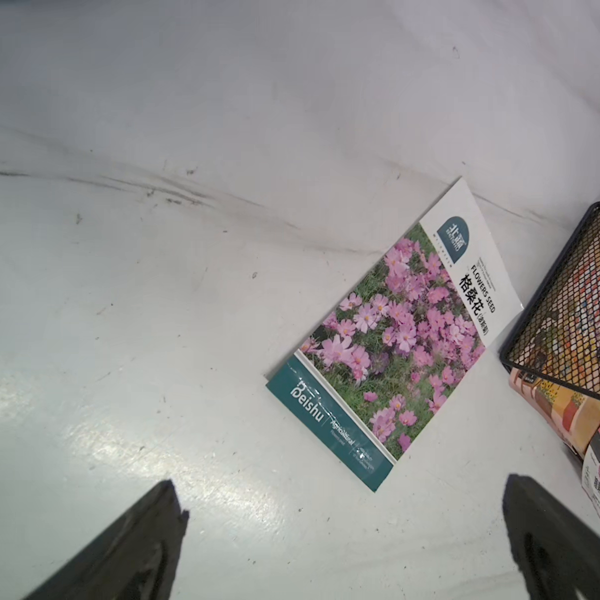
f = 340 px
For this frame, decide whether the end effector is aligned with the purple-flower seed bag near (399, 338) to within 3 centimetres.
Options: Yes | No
No
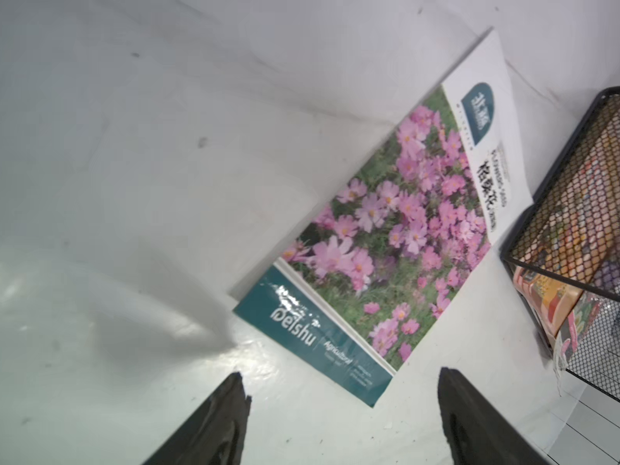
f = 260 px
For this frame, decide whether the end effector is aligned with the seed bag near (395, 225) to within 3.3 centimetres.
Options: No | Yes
No
